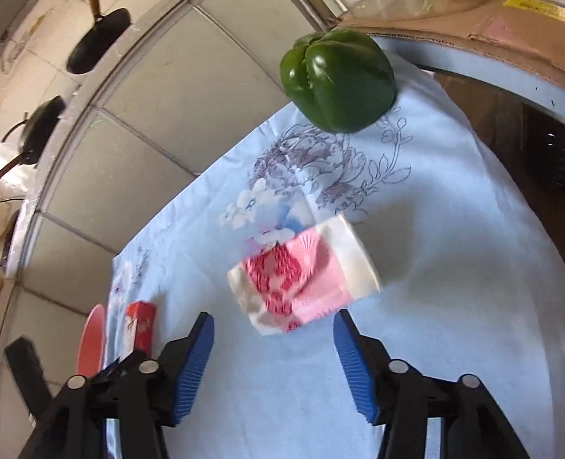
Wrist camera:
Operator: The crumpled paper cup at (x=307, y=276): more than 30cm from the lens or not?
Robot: no
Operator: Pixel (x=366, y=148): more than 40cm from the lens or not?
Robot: no
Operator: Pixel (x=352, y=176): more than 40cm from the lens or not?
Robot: no
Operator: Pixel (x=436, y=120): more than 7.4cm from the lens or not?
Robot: yes
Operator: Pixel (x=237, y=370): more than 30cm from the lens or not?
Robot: no
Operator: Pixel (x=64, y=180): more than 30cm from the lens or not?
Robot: yes
